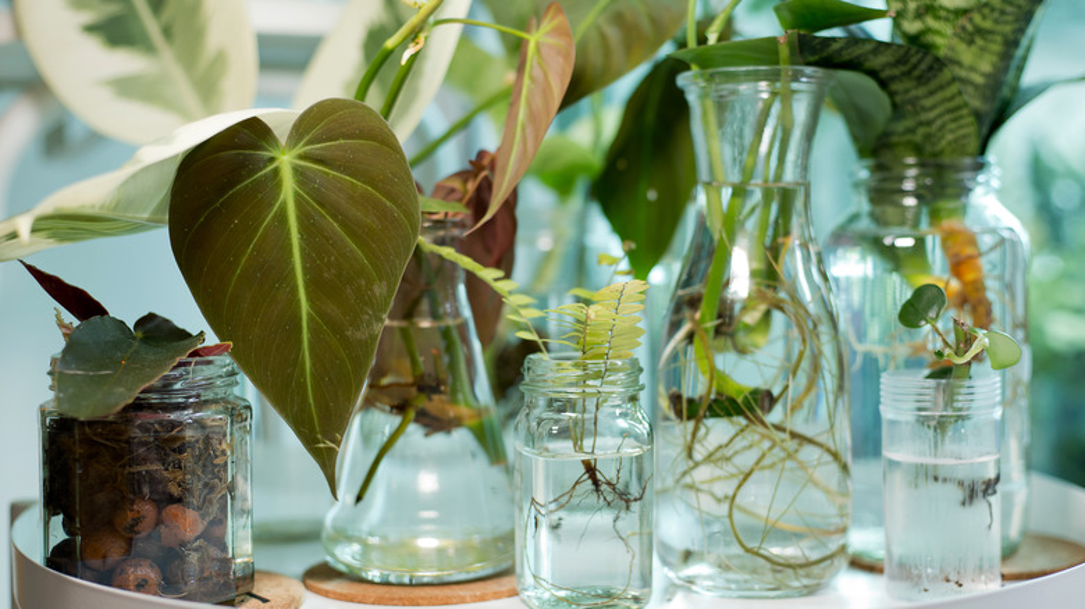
How wide is the tall glass vase at (751,356), for grasping purposes? Tell me briefly. Width-wise, the tall glass vase at (751,356) comes in at 8.4cm.
Give me the width of the philodendron leaf at (298,255), please. Tell me briefly. Width-wise, the philodendron leaf at (298,255) comes in at 9.7cm.
Range to the tall glass vase at (751,356)? Tell me briefly. The estimated depth of the tall glass vase at (751,356) from the camera is 69.5cm.
